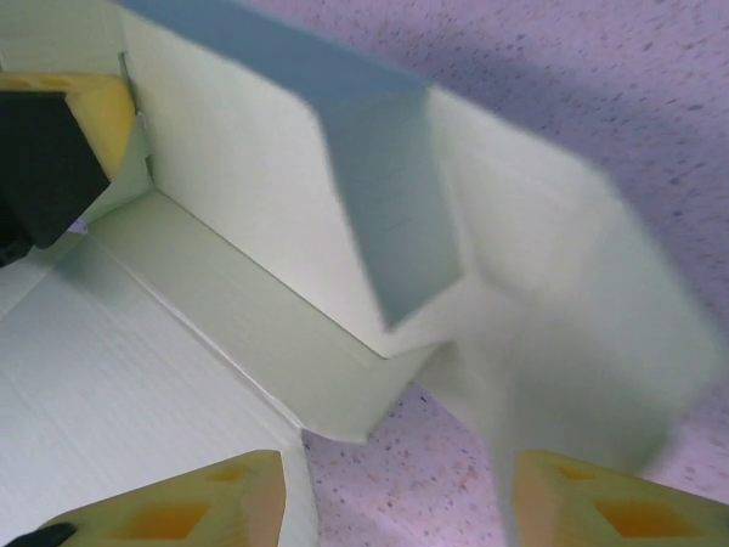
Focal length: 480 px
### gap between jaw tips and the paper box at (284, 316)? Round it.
0.10 m

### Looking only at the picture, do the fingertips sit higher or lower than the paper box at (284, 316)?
lower

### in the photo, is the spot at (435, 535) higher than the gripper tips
no

